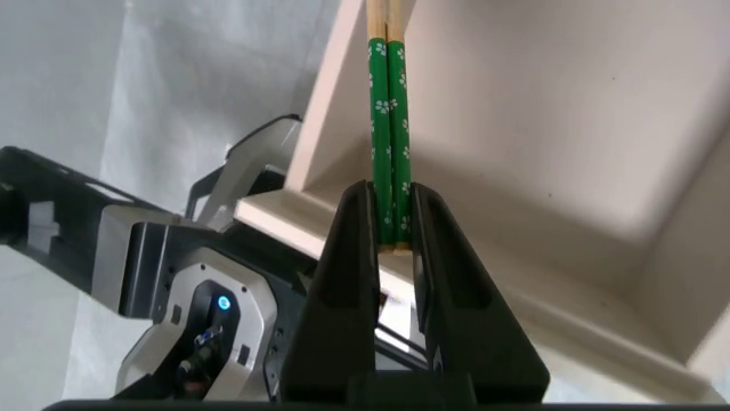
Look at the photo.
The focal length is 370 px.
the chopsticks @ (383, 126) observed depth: 15 centimeters
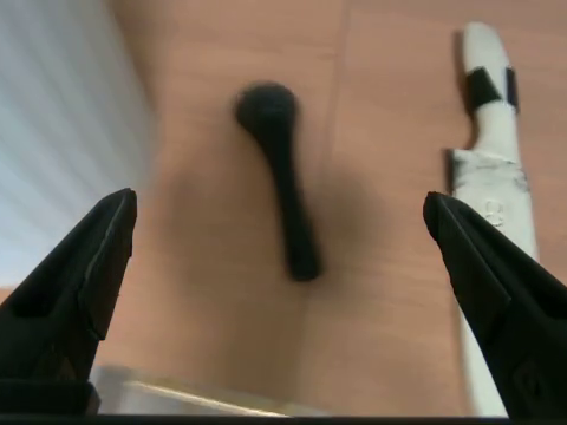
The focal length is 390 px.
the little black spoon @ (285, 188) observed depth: 25 centimeters
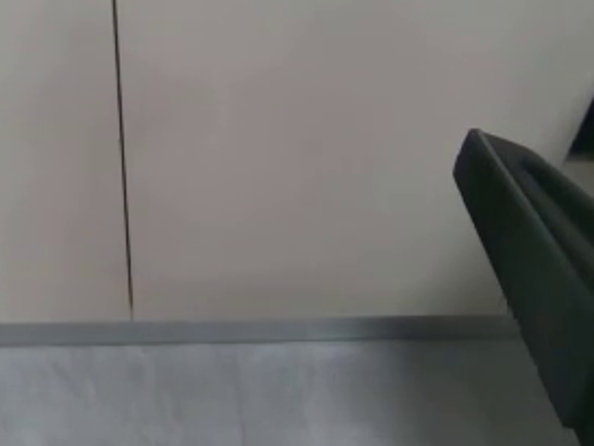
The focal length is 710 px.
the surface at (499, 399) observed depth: 88 centimeters
